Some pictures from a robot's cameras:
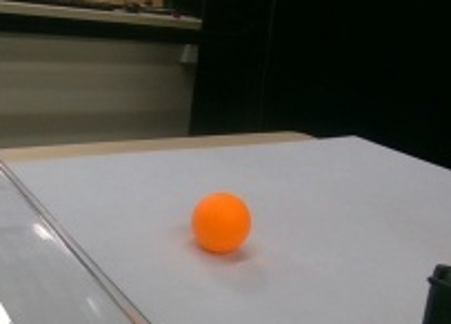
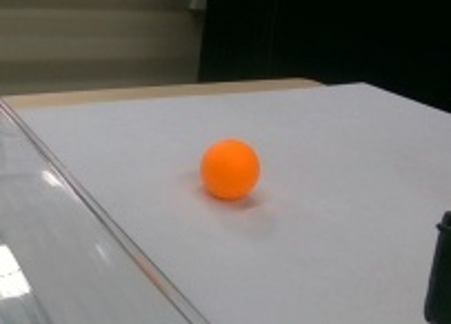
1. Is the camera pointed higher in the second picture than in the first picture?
no
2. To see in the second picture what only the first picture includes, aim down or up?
up
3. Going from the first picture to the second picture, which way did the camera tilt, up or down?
down
